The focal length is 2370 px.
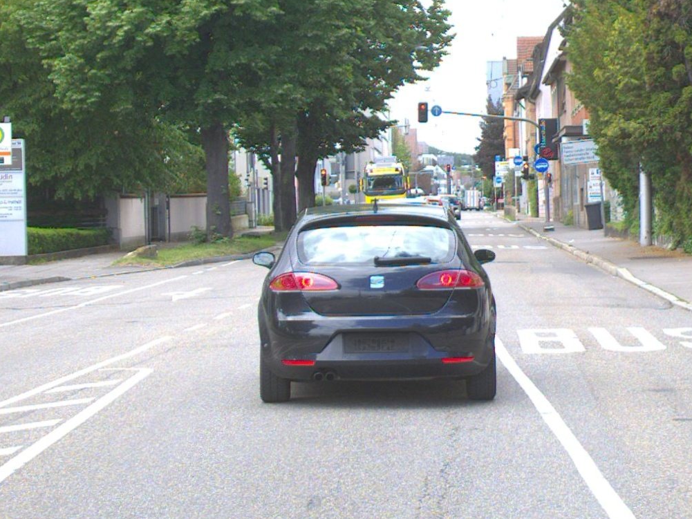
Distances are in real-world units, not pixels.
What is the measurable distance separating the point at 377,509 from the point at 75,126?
6493cm

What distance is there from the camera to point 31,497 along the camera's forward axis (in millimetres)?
11458

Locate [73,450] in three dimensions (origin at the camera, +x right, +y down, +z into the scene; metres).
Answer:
(-1.54, 1.08, 13.48)

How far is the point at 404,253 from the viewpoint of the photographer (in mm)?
16275

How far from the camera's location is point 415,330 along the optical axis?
1626 cm

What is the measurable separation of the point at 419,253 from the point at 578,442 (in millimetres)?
2864

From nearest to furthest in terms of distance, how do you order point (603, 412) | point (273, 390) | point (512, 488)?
1. point (512, 488)
2. point (603, 412)
3. point (273, 390)

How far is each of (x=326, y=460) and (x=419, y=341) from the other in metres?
3.39

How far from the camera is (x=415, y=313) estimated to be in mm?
16272

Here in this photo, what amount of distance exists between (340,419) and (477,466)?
8.76 feet

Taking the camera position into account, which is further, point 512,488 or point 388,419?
point 388,419

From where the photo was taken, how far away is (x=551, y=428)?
14.6 metres

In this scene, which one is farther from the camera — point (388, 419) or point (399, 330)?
point (399, 330)

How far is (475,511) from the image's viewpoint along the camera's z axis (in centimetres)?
1086

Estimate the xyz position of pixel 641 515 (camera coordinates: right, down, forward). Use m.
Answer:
(1.33, 1.15, 10.64)

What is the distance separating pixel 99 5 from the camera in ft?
223

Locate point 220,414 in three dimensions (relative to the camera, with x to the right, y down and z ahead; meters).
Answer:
(-0.83, 1.01, 15.67)

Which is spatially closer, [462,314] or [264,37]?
[462,314]

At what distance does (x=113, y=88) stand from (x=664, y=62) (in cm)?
2556

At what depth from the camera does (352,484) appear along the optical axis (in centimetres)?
1174

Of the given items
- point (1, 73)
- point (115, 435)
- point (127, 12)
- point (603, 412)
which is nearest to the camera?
point (115, 435)

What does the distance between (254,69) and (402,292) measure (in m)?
52.7

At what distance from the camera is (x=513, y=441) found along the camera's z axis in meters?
13.8
